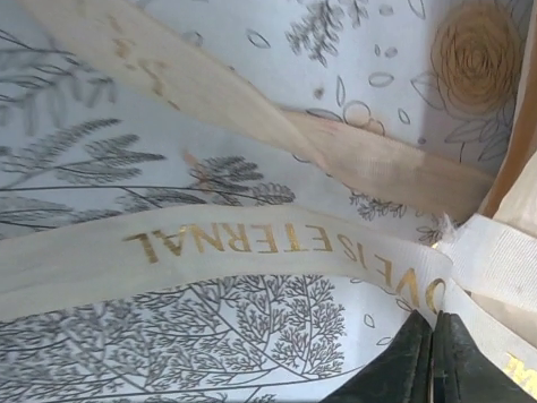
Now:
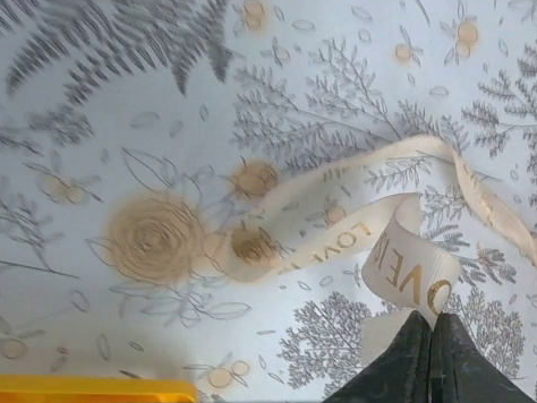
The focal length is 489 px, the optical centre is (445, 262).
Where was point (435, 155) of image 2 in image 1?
out of view
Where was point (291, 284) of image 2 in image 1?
out of view
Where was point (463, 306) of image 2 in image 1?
[192, 281]
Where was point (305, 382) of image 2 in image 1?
out of view
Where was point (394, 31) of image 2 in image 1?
out of view
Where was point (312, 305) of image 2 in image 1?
out of view
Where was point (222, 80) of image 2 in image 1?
out of view
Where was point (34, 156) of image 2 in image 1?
out of view
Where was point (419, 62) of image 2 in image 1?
out of view
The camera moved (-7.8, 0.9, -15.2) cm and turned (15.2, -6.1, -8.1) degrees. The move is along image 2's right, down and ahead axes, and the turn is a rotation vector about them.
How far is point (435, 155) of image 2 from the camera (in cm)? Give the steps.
In image 1: out of view, so can't triangulate
Depth by eye ≈ 28.6 cm
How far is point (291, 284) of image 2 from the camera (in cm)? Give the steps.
In image 1: out of view, so can't triangulate
Depth by eye ≈ 26.4 cm
